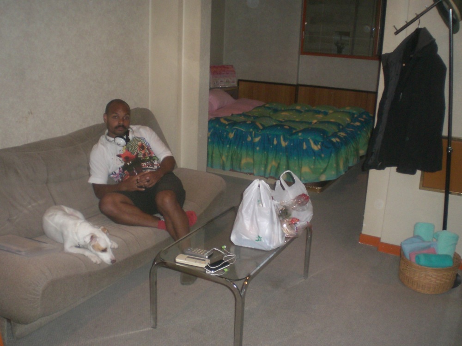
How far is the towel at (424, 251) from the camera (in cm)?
319.1
